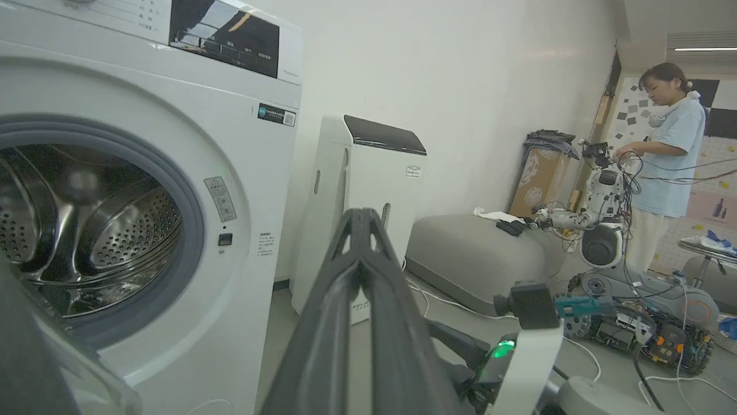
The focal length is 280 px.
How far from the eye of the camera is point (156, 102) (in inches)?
14.65

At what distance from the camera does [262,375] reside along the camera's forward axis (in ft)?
2.547

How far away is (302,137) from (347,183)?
33.9 cm

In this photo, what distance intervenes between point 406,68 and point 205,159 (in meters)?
1.045

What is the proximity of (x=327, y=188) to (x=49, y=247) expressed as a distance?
679 millimetres

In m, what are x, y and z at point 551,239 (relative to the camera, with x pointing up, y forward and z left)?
(-0.208, 1.459, -0.993)

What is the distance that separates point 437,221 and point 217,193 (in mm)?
1246

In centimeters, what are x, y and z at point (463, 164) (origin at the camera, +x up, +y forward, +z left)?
(21.3, 166.6, -59.3)

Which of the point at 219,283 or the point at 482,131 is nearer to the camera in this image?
the point at 219,283

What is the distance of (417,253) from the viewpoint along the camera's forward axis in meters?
1.523

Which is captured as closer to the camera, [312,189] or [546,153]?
[312,189]

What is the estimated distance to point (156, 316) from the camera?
449mm

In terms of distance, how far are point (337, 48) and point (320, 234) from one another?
2.234ft

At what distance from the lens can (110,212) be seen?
25.25 inches

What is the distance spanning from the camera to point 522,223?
1435 mm

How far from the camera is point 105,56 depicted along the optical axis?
32.1 centimetres

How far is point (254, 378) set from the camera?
1.982ft

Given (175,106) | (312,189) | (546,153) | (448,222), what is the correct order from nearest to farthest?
1. (175,106)
2. (312,189)
3. (448,222)
4. (546,153)

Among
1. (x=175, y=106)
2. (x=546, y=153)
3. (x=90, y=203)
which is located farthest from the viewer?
(x=546, y=153)

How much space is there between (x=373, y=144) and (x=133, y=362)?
0.712m

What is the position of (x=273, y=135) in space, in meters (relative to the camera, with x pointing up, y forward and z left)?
(0.110, 0.476, 0.155)

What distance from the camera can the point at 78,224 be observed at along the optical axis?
622 mm
